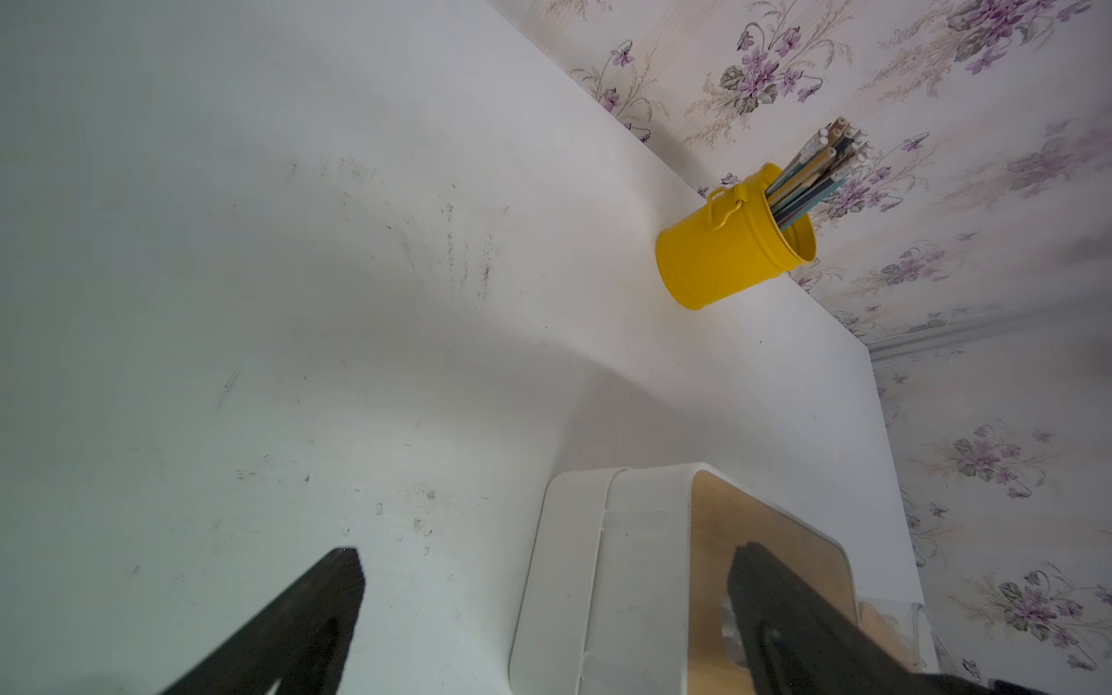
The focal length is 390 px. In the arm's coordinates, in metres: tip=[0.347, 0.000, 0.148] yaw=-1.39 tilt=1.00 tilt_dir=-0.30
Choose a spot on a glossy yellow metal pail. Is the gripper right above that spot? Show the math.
Glossy yellow metal pail: pixel (716, 258)
Going straight down, the gripper lands at: (392, 533)
Offset right in the image ≈ 0.248 m
Offset up in the image ≈ 0.213 m
Image right, in the arm's axes = (cos(yaw), sin(yaw)) = (cos(-1.39), sin(-1.39)) = (0.180, -0.984)
Image up, in the arm's axes = (-sin(yaw), cos(yaw)) = (0.984, 0.180)
Move = offset right × image right + offset up × image up = 0.248 × (0.180, -0.984) + 0.213 × (0.984, 0.180) = (0.254, -0.206) m
Target = tip + move = (0.347, 0.000) + (0.254, -0.206) = (0.601, -0.206) m
Length of the move = √(0.254² + (-0.206)²) = 0.327 m
Lined up (within 0.02 m)? 0.327 ≥ 0.02, so no
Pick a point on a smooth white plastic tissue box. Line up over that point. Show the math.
Smooth white plastic tissue box: pixel (637, 570)
Going straight down, the gripper lands at: (392, 533)
Offset right in the image ≈ 0.088 m
Offset up in the image ≈ -0.014 m
Image right, in the arm's axes = (cos(yaw), sin(yaw)) = (cos(-1.39), sin(-1.39)) = (0.180, -0.984)
Image up, in the arm's axes = (-sin(yaw), cos(yaw)) = (0.984, 0.180)
Move = offset right × image right + offset up × image up = 0.088 × (0.180, -0.984) + (-0.014) × (0.984, 0.180) = (0.002, -0.089) m
Target = tip + move = (0.347, 0.000) + (0.002, -0.089) = (0.349, -0.089) m
Length of the move = √(0.002² + (-0.089)²) = 0.089 m
Lined up before the move (within 0.02 m)? 0.089 ≥ 0.02, so no
